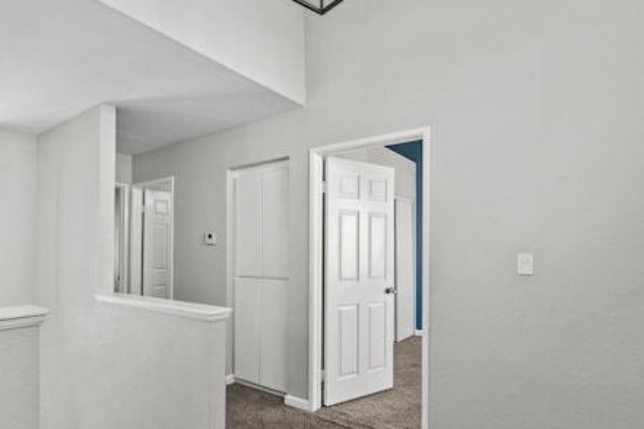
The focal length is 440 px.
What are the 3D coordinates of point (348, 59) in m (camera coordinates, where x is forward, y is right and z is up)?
(3.23, 0.16, 1.09)

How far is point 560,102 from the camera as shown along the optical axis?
2418mm

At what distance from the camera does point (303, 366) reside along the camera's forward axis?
3318 millimetres

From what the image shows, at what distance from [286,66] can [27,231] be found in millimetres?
2991

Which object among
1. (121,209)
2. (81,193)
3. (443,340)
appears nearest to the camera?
(443,340)

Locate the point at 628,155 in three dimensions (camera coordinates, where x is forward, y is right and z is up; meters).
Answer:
(2.24, 1.39, 0.26)

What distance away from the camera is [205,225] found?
4139 mm

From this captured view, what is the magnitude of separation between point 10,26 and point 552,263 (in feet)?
9.80

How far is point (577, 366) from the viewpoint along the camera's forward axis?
2.28 metres

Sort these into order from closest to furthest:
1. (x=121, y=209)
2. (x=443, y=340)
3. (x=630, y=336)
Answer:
1. (x=630, y=336)
2. (x=443, y=340)
3. (x=121, y=209)

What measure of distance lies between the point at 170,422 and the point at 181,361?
402 millimetres

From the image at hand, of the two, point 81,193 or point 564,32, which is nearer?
point 564,32

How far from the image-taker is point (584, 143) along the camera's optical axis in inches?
92.3

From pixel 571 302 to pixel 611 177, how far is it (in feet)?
2.05

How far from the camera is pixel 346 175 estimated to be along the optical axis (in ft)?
11.6

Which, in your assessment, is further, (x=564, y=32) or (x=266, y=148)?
(x=266, y=148)

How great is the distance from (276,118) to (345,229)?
106cm

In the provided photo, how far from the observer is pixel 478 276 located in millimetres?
2586

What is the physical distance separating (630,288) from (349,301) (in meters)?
1.80

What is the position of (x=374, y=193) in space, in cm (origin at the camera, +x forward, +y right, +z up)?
(383, 43, 17)

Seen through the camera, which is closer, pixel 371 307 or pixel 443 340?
pixel 443 340

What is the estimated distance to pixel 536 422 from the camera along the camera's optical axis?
2.35 meters

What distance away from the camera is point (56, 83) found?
2837 mm
